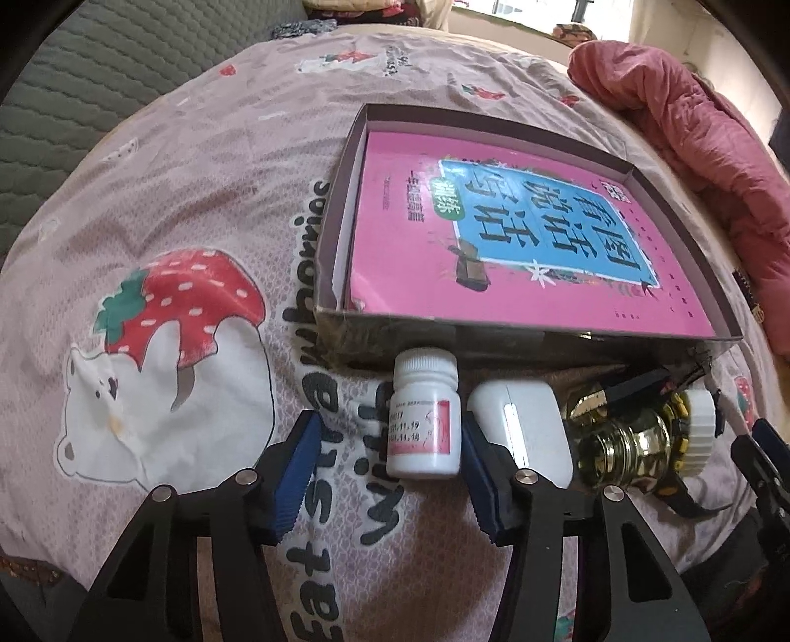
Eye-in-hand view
In the frame, is the white earbud case located at <524, 420> to the right or to the left of the shallow cardboard box located at <341, 198>?
[A] right
[B] left
Answer:
A
Which side of the image would the white pill bottle move toward on its way to the headlamp, the left or the right?
[A] left
[B] right
Answer:
B
The shallow cardboard box located at <341, 198> is the goal: which vertical direction on screen gets the white pill bottle there?
[A] down
[B] up
Answer:
B
To bring the headlamp to the pink book, is the motion to the right or to the left in the image?
[A] right
[B] left
Answer:
B
